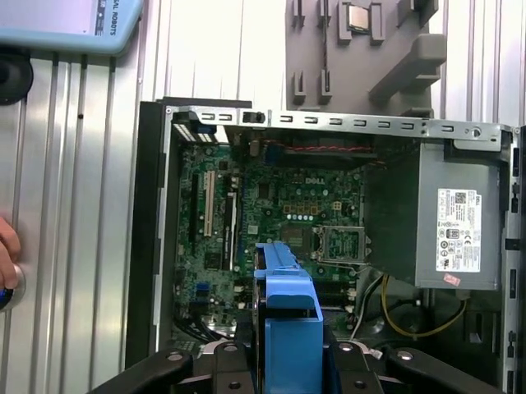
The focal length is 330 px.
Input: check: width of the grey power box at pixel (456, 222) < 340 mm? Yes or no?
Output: yes
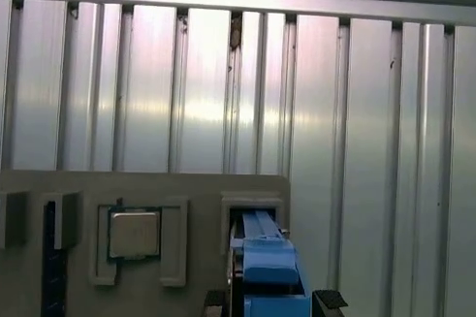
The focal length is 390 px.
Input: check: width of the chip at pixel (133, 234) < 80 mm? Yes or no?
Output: yes
